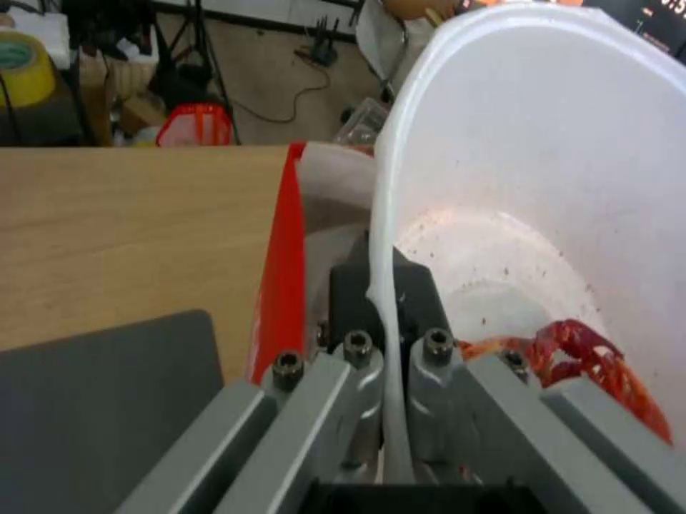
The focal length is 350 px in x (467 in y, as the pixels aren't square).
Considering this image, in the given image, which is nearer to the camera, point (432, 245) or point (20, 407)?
point (432, 245)

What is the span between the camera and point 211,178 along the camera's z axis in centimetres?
53.8

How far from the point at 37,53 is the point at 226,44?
1.778m

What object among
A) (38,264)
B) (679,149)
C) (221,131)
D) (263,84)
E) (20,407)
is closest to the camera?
(679,149)

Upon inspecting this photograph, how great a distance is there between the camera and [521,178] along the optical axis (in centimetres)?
22.1

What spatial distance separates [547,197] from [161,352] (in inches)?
14.96

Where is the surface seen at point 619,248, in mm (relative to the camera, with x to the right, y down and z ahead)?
(176, -5, 217)

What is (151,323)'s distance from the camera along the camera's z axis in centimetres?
39.0

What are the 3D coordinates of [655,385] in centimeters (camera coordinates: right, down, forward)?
(18.8, 5.7, 20.5)

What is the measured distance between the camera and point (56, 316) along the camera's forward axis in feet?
1.186

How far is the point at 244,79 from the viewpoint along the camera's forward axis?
7.055ft

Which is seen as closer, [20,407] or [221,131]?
[20,407]

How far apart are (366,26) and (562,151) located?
1.777 metres

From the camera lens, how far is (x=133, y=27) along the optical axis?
1.817 metres

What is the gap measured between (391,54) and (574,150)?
5.280 feet

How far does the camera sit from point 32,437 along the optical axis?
30.4cm

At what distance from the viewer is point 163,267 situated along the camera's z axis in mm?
432

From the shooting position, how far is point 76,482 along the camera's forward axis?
0.298 m

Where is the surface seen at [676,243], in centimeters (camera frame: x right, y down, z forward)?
(19.5, -0.7, 20.0)

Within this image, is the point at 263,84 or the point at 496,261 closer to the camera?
the point at 496,261

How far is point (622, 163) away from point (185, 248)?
0.452 meters

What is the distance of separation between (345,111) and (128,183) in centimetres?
197.2

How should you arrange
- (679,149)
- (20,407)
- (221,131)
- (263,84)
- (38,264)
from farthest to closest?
(263,84) → (221,131) → (38,264) → (20,407) → (679,149)
